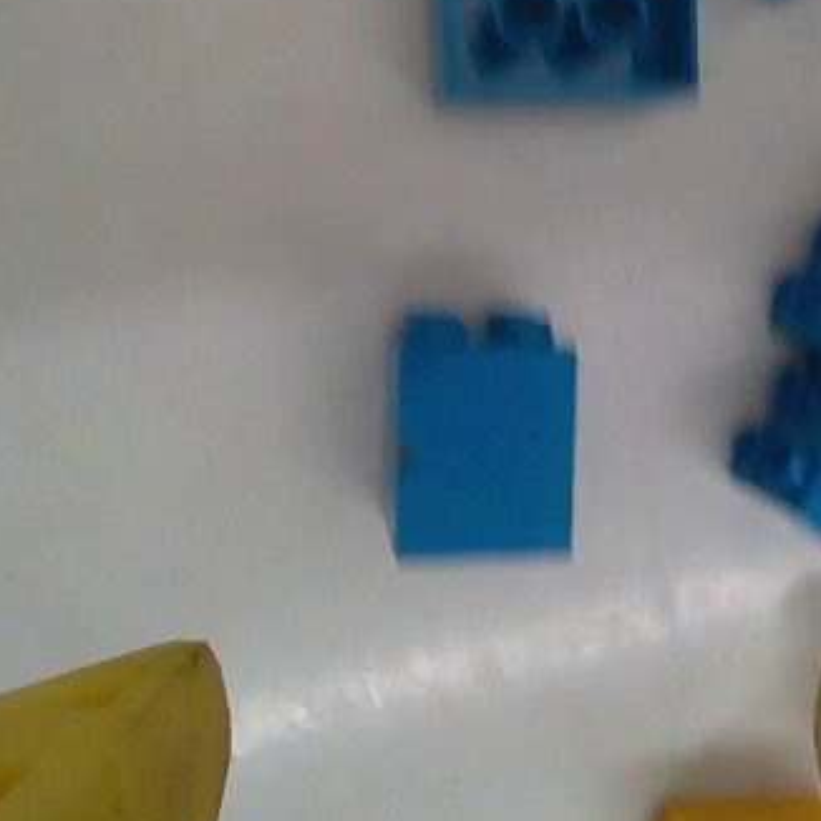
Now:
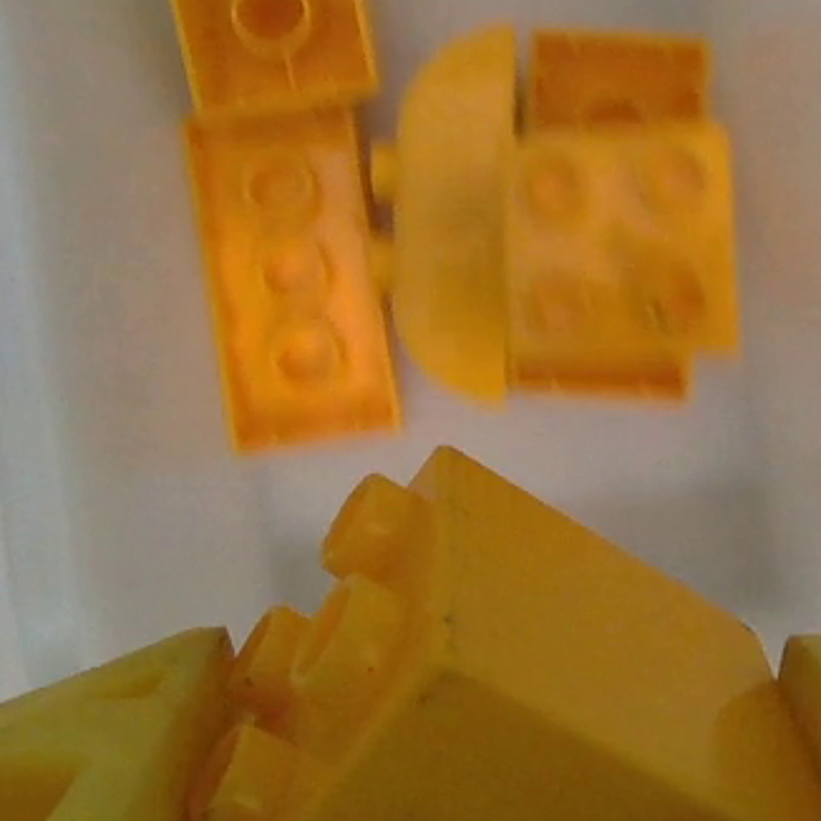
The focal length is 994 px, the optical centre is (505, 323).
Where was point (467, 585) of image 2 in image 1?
moved
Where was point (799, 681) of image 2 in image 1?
on the gripper
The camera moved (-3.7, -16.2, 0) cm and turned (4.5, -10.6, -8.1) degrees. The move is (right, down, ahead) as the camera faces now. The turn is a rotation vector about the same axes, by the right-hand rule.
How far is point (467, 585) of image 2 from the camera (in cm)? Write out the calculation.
In image 1: it moved, so can't triangulate
Depth by eye: about 7.1 cm
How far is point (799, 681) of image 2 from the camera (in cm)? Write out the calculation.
In image 1: it moves with the camera, so can't triangulate
Depth by eye: about 8.5 cm
